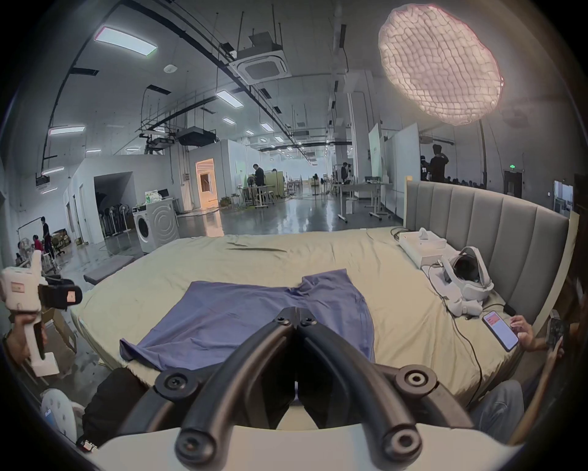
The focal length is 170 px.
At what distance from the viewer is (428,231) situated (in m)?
0.806

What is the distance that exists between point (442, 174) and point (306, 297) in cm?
439.5

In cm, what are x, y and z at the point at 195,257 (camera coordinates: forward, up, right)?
(92.5, -12.6, -58.2)

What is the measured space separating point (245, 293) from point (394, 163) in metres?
3.862

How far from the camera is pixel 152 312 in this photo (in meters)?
0.449

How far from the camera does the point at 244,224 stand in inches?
154.20

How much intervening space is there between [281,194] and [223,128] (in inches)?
156.37

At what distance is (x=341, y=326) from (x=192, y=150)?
8.586m

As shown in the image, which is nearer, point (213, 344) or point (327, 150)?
point (213, 344)

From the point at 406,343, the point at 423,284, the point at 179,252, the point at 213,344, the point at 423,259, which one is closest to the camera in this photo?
the point at 406,343

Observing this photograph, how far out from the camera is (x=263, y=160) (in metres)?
6.901

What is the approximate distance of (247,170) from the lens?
274.36 inches

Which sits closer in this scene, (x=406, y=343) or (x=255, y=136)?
(x=406, y=343)

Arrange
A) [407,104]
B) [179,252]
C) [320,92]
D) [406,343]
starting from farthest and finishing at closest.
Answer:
[320,92] > [407,104] > [179,252] > [406,343]

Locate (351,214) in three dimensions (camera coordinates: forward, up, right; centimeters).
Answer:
(381.5, 48.3, 129.6)

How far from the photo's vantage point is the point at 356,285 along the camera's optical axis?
57.9 cm

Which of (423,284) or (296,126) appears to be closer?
(423,284)

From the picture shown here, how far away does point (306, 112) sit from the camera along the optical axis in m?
6.253

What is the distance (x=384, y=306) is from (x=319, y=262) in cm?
36.4

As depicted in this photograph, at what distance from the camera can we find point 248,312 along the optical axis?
48.7 cm

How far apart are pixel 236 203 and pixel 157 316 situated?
663.8 centimetres

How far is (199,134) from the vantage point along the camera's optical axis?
17.623 ft

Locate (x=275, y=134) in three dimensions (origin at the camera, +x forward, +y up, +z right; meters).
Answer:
(6.665, 4.324, -0.785)
